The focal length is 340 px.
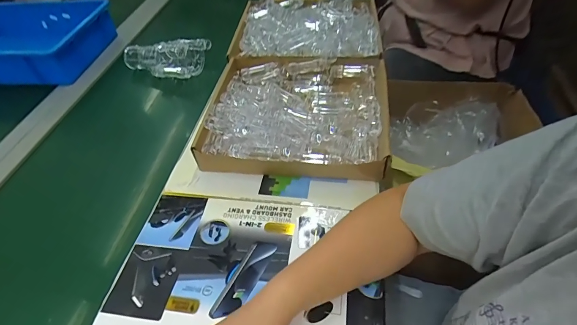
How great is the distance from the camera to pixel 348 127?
572 mm

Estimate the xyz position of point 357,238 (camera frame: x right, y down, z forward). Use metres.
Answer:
(0.078, 0.087, 0.382)

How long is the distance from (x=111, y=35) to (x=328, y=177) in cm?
75.9

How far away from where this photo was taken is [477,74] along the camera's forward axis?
90.5 cm

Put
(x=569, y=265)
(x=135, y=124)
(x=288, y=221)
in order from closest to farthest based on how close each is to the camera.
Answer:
(x=569, y=265) < (x=288, y=221) < (x=135, y=124)

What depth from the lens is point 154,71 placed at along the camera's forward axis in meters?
0.741

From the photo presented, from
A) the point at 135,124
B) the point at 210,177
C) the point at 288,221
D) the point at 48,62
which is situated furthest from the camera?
the point at 135,124

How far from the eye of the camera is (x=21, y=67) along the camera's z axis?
0.739 m

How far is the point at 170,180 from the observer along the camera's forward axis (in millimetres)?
552

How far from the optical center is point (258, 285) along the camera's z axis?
42.0 cm

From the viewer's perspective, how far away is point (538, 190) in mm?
244

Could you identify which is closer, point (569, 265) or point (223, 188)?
point (569, 265)

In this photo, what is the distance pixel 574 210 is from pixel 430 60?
744mm

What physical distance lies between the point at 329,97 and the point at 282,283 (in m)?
0.416

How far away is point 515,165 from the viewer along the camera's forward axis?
0.275 m

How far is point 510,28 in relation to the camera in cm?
81.9

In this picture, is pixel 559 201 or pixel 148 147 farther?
pixel 148 147

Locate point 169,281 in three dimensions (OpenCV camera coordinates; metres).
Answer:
(-0.153, 0.153, 0.433)

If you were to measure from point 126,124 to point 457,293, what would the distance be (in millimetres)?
1159

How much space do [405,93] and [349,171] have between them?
44.3 centimetres

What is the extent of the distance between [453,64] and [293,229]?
67.1 cm

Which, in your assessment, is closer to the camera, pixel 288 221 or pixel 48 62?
pixel 288 221

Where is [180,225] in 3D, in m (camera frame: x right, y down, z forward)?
(-0.157, 0.092, 0.490)
